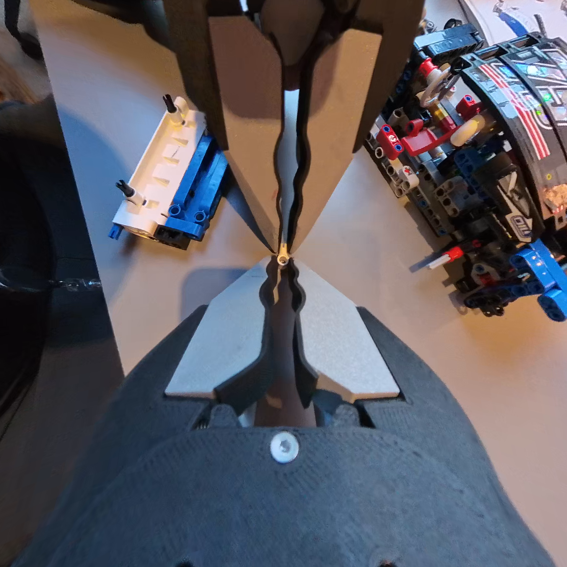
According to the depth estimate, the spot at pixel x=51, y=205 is 23 centimetres from the camera.
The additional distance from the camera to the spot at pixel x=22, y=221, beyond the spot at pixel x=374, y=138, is 4 centimetres.
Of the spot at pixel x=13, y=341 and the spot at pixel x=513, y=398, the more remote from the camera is the spot at pixel x=13, y=341.
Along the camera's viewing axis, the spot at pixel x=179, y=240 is 14 centimetres out.
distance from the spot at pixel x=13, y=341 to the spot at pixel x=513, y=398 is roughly 36 centimetres
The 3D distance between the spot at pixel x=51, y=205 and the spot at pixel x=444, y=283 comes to 35 centimetres.
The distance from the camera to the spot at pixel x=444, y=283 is 17 centimetres.
